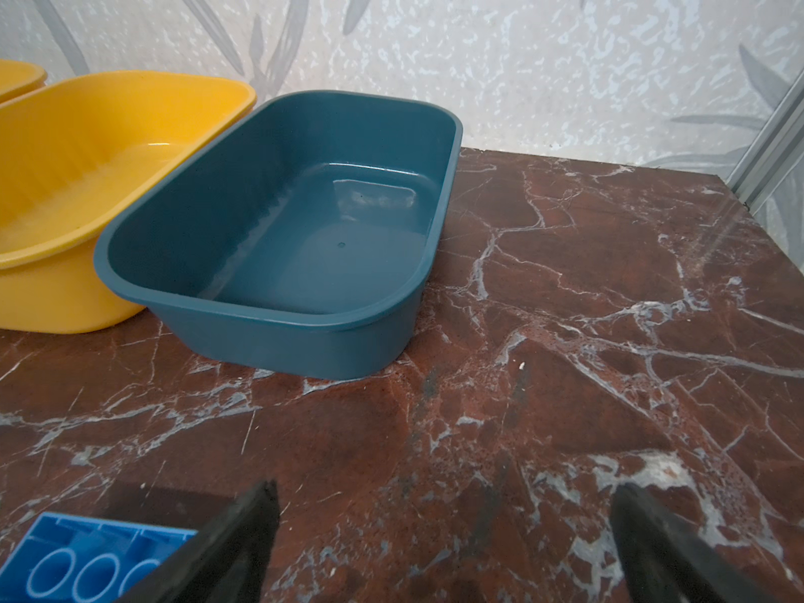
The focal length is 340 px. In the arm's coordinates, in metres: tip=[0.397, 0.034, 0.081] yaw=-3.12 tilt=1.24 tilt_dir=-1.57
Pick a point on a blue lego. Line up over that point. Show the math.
Blue lego: pixel (89, 558)
Going straight down, the gripper lands at: (425, 556)
Error right in the picture ≈ -0.130 m
Error up in the picture ≈ -0.002 m
Picture right, in the arm's axes = (cos(yaw), sin(yaw)) = (cos(-3.12), sin(-3.12)) = (-1.000, -0.022)
Picture up, in the arm's axes = (-sin(yaw), cos(yaw)) = (0.022, -1.000)
Move = error right × picture right + error up × picture up = -0.130 × (-1.000, -0.022) + (-0.002) × (0.022, -1.000) = (0.130, 0.005) m
Target = tip + move = (0.397, 0.034) + (0.130, 0.005) = (0.527, 0.039) m
Distance to move = √(0.130² + 0.005²) = 0.130 m
Lined up to begin with (within 0.02 m)? 0.130 ≥ 0.02, so no
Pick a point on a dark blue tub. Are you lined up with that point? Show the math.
Dark blue tub: pixel (293, 344)
Going straight down, the gripper lands at: (425, 556)
Error right in the picture ≈ -0.064 m
Error up in the picture ≈ 0.068 m
Picture right, in the arm's axes = (cos(yaw), sin(yaw)) = (cos(-3.12), sin(-3.12)) = (-1.000, -0.022)
Picture up, in the arm's axes = (-sin(yaw), cos(yaw)) = (0.022, -1.000)
Move = error right × picture right + error up × picture up = -0.064 × (-1.000, -0.022) + 0.068 × (0.022, -1.000) = (0.065, -0.067) m
Target = tip + move = (0.397, 0.034) + (0.065, -0.067) = (0.462, -0.033) m
Distance to move = √(0.065² + (-0.067)²) = 0.093 m
Lined up (within 0.02 m)? 0.093 ≥ 0.02, so no
